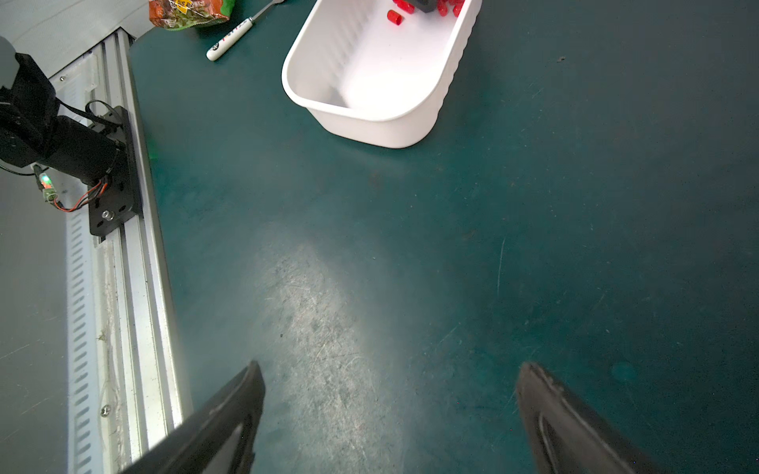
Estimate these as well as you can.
<question>Relative to the gripper's current aim, how far over and up or down is the shallow white plastic tub at <367, 71> in millimeters?</question>
<answer>Left by 25 mm, up by 107 mm.</answer>
<question>How far does the hand have to reach forward to get level with the shallow white plastic tub at <367, 71> in millimeters?</question>
<answer>Around 327 mm.</answer>
